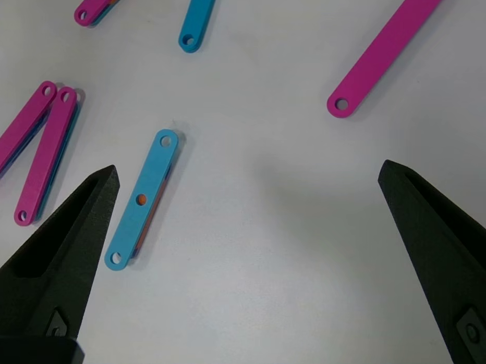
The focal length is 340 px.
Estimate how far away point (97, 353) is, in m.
0.273
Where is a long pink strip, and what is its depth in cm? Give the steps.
Pixel: (64, 104)
Opposite edges: (21, 225), (70, 88)
Size in the image = sqrt((70 - 21)^2 + (225 - 88)^2) = 145 px
Physical size: about 12.9 cm
Depth = focal length * physical size / size in the image = 340 * 12.9 / 145 = 30.2 cm
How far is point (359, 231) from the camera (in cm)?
23.5
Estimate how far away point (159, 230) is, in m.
0.273
